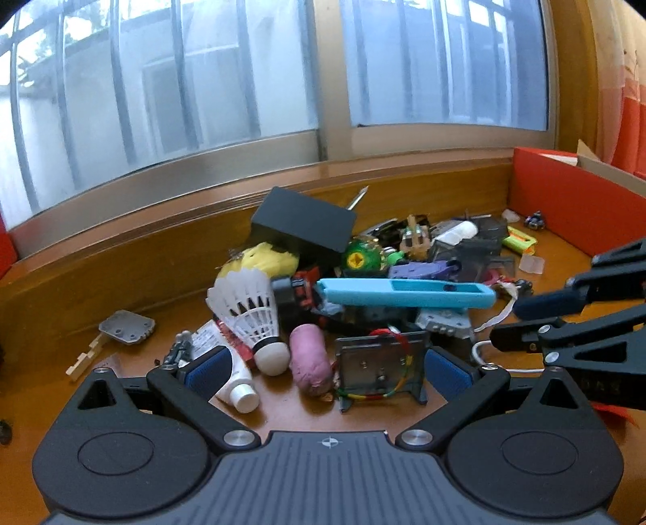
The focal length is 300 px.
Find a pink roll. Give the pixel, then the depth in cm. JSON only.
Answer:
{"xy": [309, 360], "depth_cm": 20.8}

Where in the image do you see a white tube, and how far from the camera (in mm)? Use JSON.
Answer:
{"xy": [238, 384], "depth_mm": 199}

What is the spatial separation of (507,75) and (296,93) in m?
0.53

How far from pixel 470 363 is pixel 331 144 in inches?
14.24

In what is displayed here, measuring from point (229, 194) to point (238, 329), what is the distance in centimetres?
18.5

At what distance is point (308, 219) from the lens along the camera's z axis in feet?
0.95

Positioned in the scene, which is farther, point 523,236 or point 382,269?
point 523,236

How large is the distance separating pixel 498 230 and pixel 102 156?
66.1 cm

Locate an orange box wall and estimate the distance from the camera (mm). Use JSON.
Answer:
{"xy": [573, 210], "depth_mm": 349}

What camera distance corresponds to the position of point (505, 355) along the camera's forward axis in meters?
0.22

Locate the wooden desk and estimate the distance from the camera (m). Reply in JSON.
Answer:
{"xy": [295, 408], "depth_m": 0.202}

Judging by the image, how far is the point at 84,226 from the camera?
13.39 inches

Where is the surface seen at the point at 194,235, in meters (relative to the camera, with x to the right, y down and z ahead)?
(-0.151, -0.047, 0.307)

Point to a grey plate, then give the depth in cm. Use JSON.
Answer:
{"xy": [127, 327], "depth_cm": 27.4}

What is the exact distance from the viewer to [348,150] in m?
0.44

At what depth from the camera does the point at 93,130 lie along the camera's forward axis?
365 mm

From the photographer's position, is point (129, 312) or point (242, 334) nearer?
point (242, 334)

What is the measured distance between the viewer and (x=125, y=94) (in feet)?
1.20

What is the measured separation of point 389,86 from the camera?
448 mm

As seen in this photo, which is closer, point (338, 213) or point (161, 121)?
point (338, 213)

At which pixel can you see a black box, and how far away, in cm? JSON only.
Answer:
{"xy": [303, 222], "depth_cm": 28.7}

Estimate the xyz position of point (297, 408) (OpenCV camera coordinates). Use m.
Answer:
(-0.024, 0.093, 0.201)

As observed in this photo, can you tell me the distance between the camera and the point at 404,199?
394mm
